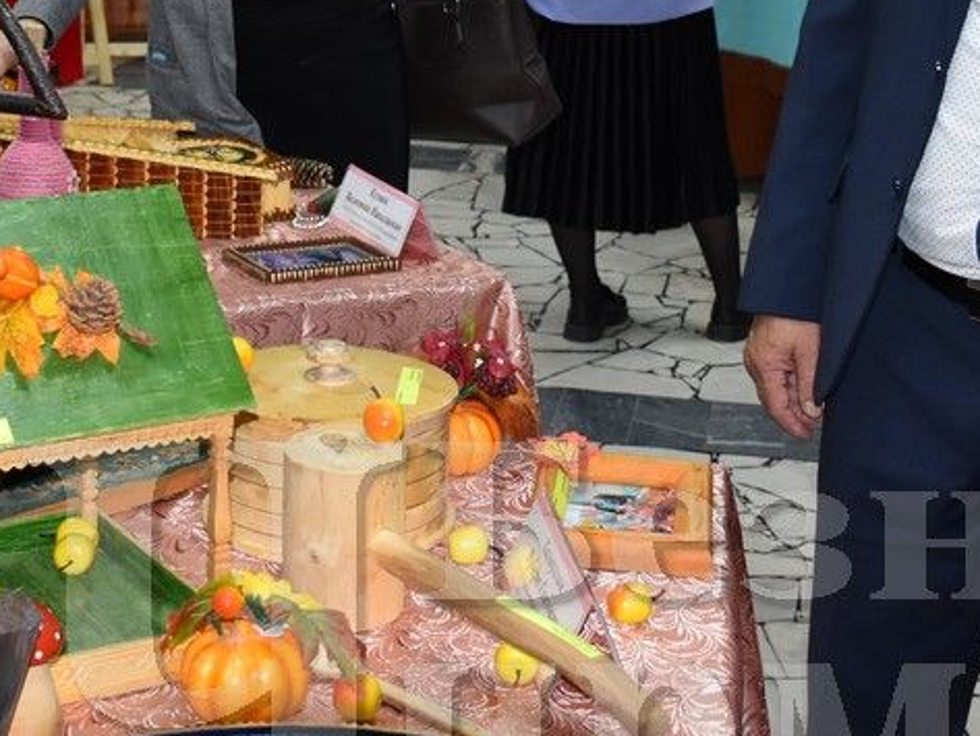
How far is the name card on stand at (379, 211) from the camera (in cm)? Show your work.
Endpoints: (335, 194), (415, 235)
Actual size: about 11.5 cm
Size in the image = sqrt((415 - 335)^2 + (235 - 194)^2) = 90 px
Focal length: about 1920 px
Distance = focal length * actual size / size in the image = 1920 * 11.5 / 90 = 245.3 cm
